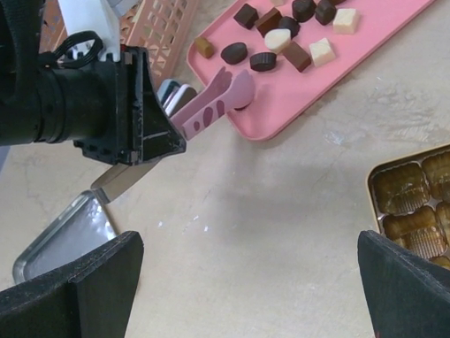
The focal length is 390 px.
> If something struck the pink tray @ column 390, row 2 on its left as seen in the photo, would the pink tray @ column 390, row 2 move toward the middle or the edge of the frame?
The edge.
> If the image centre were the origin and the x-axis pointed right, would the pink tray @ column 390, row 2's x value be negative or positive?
Positive.
